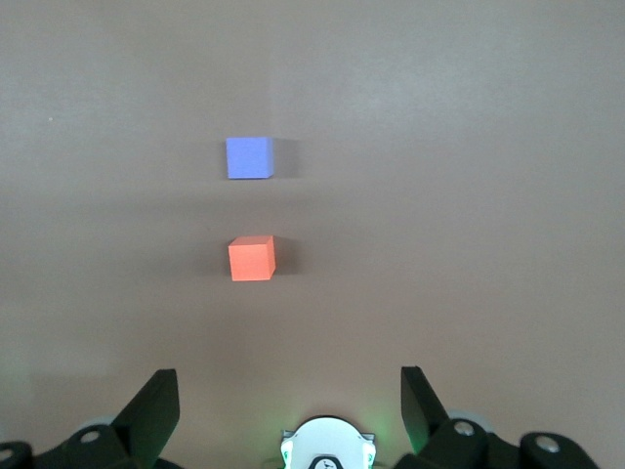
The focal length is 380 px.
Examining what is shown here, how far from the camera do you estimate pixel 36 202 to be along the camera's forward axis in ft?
2.199

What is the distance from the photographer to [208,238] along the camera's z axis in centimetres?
66.7

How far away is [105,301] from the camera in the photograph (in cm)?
71.3

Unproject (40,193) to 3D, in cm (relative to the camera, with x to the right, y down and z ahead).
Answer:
(-48.8, -7.5, 66.5)

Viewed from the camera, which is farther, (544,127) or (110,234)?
(110,234)

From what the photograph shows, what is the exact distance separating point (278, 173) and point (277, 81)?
143 millimetres

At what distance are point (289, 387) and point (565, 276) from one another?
53.9 cm

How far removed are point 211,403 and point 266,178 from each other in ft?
1.538

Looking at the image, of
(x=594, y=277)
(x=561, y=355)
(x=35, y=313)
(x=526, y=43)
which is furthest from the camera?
(x=35, y=313)

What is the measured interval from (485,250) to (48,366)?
2.870 feet

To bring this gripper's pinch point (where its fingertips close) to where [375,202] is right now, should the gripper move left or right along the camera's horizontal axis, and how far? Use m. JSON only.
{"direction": "right", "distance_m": 0.112}

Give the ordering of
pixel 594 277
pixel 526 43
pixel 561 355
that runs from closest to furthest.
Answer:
pixel 526 43 → pixel 594 277 → pixel 561 355

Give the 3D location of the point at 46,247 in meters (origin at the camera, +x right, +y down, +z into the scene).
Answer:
(-0.497, 0.022, 0.692)

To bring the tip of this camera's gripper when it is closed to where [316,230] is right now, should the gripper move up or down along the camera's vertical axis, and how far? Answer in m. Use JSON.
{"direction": "up", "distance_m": 0.070}

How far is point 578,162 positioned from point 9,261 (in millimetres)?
1012

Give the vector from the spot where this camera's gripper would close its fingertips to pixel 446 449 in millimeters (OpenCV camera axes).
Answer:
(44, -5, -68)

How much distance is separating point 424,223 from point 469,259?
102mm

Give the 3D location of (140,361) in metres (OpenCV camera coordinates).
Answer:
(-0.346, 0.247, 0.742)

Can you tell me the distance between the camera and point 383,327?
0.689 meters

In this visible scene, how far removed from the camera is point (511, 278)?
650 millimetres

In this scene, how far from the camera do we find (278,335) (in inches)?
27.87

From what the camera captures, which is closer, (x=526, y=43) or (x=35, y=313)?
(x=526, y=43)

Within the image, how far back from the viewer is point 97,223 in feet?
2.209

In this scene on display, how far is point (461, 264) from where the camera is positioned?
0.649m

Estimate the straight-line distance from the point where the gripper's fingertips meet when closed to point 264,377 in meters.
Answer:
0.616

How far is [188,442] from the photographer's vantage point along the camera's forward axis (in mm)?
788
